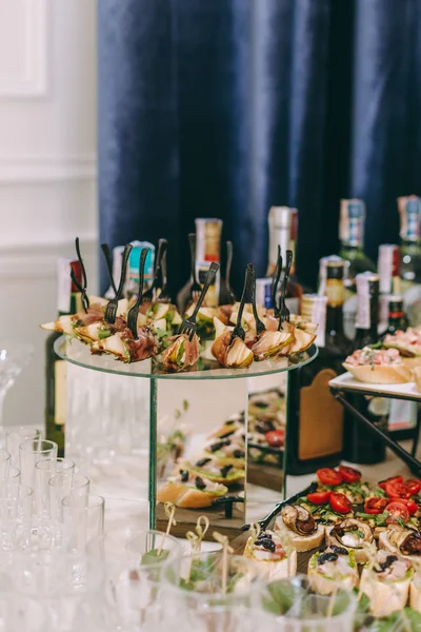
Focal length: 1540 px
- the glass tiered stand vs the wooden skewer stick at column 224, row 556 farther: The glass tiered stand
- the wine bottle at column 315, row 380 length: 0.30 m
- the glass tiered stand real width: 0.29 m
